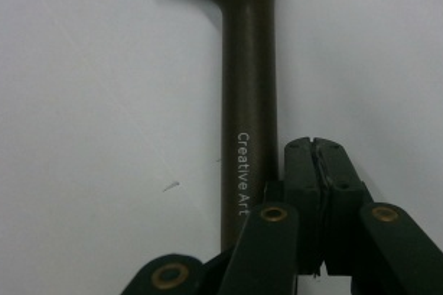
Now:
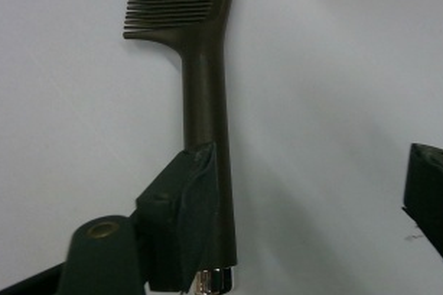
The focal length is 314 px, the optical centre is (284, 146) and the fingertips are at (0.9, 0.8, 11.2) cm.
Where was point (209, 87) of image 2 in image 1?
[256, 48]
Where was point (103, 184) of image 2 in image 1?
[122, 162]
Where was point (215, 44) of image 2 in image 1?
out of view
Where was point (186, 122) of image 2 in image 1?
[226, 91]
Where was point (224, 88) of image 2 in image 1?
[273, 51]
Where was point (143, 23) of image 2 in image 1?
out of view
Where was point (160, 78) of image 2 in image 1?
[194, 36]
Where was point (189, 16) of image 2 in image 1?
out of view
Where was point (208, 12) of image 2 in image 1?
out of view
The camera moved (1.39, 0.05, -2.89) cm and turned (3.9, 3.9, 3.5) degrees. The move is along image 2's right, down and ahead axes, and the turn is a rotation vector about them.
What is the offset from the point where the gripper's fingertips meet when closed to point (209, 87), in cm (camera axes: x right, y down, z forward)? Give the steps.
In image 1: (256, 48)
Lens distortion: small
Without the rotation = (256, 48) rotated by (-3.9, -3.9, -3.5) degrees = (230, 73)
Disparity in x = 230 − 209 = 21 px
Pixels from centre = 230 − 284 = -54 px
Depth = (focal length × move right − pixels from centre × move ahead) ÷ disparity = (314 × 1.39 − (-54) × (-2.89)) ÷ 21 = (436.46 − 156.06) ÷ 21 = 280.4 ÷ 21 = 13.4 cm
Right of the camera = (x − centre x) × depth ÷ focal length = (209 − 284) × 13.4 ÷ 314 = -3.2 cm
Down from the camera = (y − centre y) × depth ÷ focal length = (87 − 146) × 13.4 ÷ 314 = -2.5 cm
From the fingertips = (right, down, depth) − fingertips = (-3.2, -2.5, 13.4) − (0.9, 0.8, 11.2) = (-4.1, -3.3, 2.2) cm
If I closed now, would that point be between the fingertips? no
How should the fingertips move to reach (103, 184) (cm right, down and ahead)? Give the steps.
In image 1: (122, 162)
Lens distortion: small
Without the rotation = (122, 162) rotated by (-3.9, -3.9, -3.5) degrees = (95, 196)
Disparity in y = 196 − 184 = 12 px
Pixels from centre = 196 − 146 = 50 px
Depth = (focal length × move down − pixels from centre × move ahead) ÷ disparity = (314 × 0.05 − 50 × (-2.89)) ÷ 12 = (15.7 − (-144.5)) ÷ 12 = 160.2 ÷ 12 = 13.3 cm
Right of the camera = (x − centre x) × depth ÷ focal length = (103 − 284) × 13.3 ÷ 314 = -7.7 cm
Down from the camera = (y − centre y) × depth ÷ focal length = (184 − 146) × 13.3 ÷ 314 = 1.6 cm
From the fingertips = (right, down, depth) − fingertips = (-7.7, 1.6, 13.3) − (0.9, 0.8, 11.2) = (-8.6, 0.8, 2.1) cm
If I closed now, would that point be between the fingertips? no
